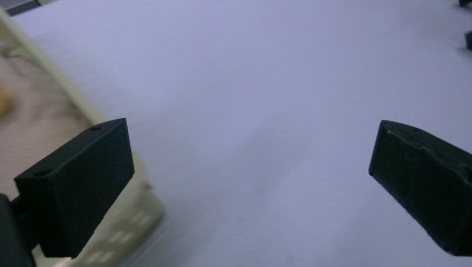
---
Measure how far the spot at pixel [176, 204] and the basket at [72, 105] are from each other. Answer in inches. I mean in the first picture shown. approximately 5.6 inches
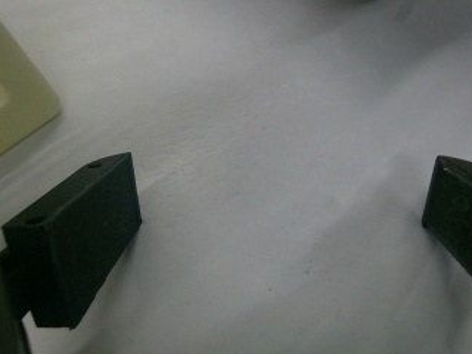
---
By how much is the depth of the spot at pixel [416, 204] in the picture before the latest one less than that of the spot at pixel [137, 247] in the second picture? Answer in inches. 1.2 inches
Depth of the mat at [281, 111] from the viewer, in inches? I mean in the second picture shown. approximately 4.6 inches
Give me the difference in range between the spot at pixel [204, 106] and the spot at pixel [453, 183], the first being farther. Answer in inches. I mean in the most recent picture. approximately 1.7 inches
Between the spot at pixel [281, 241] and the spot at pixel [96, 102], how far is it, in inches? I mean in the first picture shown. approximately 8.3 inches
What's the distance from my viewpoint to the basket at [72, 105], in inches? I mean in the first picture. approximately 9.0 inches
